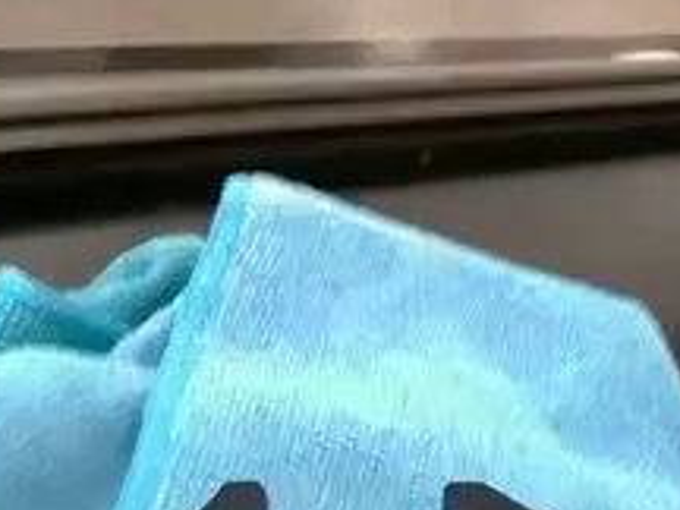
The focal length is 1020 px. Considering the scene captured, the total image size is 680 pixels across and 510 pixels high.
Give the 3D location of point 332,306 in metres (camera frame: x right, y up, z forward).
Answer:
(-0.002, -0.011, 0.214)

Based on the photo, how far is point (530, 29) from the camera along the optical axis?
2.135 metres

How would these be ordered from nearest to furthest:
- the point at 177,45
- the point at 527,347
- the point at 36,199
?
the point at 527,347, the point at 36,199, the point at 177,45

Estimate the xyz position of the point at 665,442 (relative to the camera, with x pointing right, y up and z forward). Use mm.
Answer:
(73, -42, 232)

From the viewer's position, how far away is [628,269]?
1.102ft

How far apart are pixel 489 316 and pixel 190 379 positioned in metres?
0.084

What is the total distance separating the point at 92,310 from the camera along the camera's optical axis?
0.205 metres

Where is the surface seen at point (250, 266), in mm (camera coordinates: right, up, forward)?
(-19, -3, 206)

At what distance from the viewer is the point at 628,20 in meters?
2.283

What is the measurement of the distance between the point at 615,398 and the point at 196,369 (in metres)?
0.103

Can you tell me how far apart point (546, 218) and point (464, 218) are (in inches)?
1.20

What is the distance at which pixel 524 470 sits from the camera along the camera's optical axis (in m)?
0.192

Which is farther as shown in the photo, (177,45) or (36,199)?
(177,45)

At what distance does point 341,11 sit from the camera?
1.981 meters

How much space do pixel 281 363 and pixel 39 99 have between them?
137 mm

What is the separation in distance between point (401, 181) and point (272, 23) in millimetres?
1612

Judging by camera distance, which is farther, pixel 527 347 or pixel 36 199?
pixel 36 199

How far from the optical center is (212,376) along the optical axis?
7.04 inches

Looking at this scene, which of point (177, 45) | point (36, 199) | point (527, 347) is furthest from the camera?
point (177, 45)

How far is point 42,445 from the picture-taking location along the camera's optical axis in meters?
0.166

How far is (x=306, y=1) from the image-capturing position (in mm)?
1970

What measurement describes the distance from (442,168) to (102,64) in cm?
142.6
